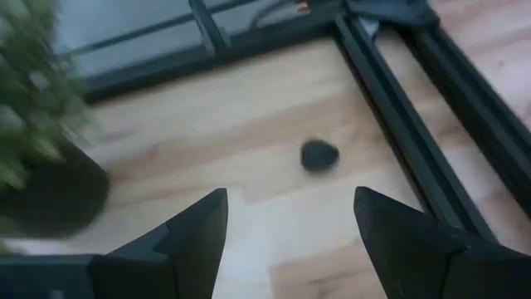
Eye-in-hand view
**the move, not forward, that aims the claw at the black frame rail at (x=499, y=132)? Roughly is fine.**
right: 14 cm and up: 1 cm

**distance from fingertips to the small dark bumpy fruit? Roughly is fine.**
approximately 9 cm

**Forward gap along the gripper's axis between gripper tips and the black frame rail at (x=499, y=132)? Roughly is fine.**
approximately 7 cm

